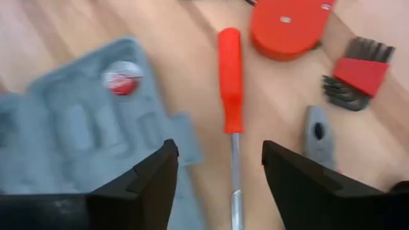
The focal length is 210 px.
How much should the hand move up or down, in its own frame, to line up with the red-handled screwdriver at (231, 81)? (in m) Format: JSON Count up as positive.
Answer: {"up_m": 0.02}
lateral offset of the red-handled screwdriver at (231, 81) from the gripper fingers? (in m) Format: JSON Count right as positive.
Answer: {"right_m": 0.01}
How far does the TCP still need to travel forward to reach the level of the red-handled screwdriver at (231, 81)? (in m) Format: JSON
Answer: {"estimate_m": 0.07}
